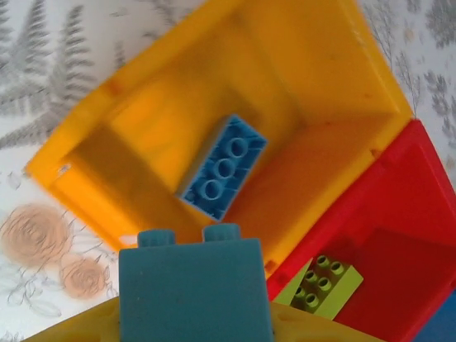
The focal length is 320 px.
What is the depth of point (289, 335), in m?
0.068
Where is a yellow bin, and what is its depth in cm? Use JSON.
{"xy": [299, 68], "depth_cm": 20.8}
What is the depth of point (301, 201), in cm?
18.0
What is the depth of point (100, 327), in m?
0.073
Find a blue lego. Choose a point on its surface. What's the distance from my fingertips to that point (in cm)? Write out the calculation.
Where the fingertips would meet: at (200, 316), depth ≈ 9.4 cm
Blue lego: at (196, 324), depth ≈ 6.5 cm
Forward = object depth - fingertip depth = 6.5 - 9.4 = -2.9 cm
Right of the fingertips ≈ -0.1 cm
Down from the fingertips ≈ -0.9 cm
Straight-line distance = √(forward² + right² + down²) = √((-2.9)² + (-0.1)² + (-0.9)²) = 3.0 cm
